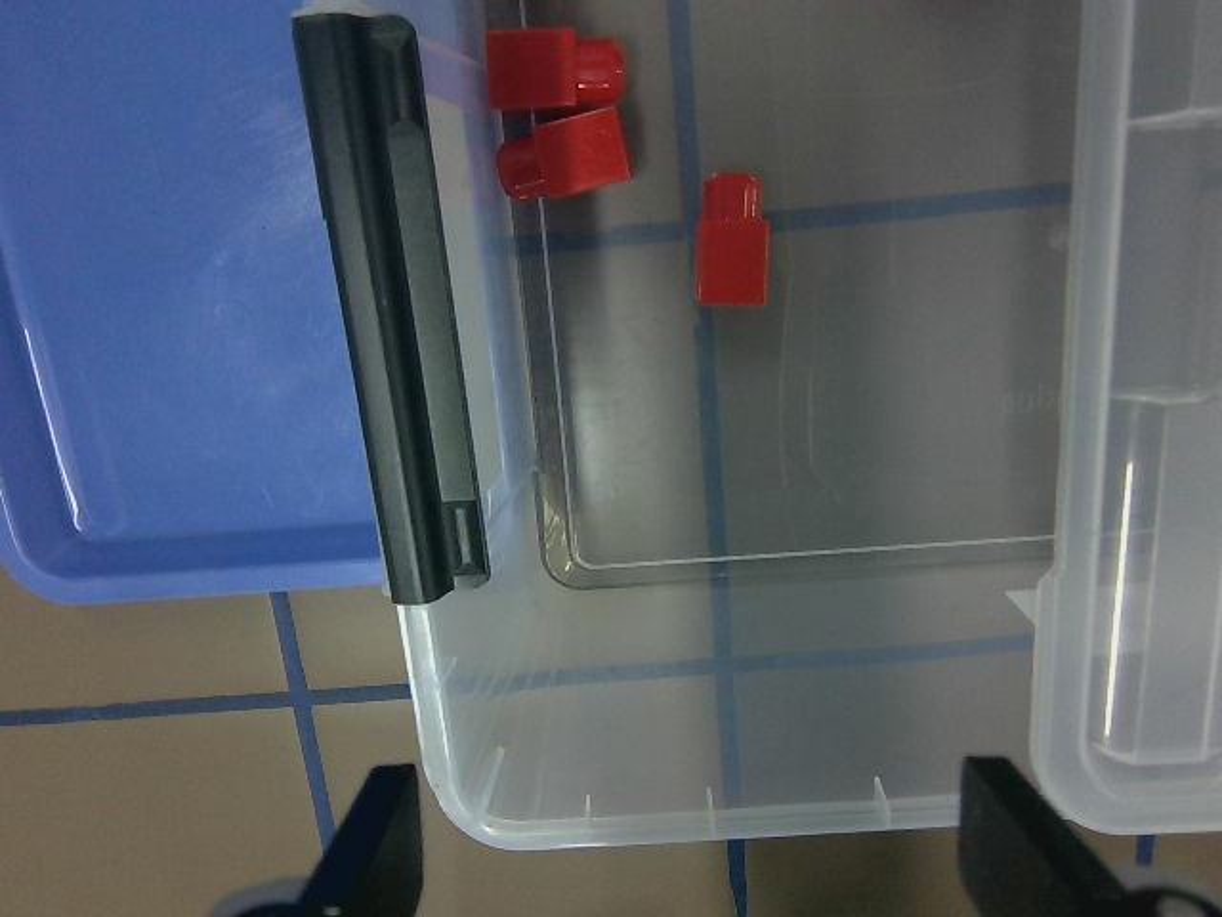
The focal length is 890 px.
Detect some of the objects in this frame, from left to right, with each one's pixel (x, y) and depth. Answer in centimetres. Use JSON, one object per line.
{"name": "blue plastic tray", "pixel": [180, 417], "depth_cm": 44.2}
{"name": "black plastic bar", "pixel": [359, 77], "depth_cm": 24.0}
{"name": "red plastic block", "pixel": [543, 69], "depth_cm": 36.3}
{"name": "red plastic block", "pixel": [585, 151], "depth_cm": 37.1}
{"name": "red plastic block", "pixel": [732, 230], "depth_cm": 37.7}
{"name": "clear plastic bin", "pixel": [753, 574], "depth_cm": 46.0}

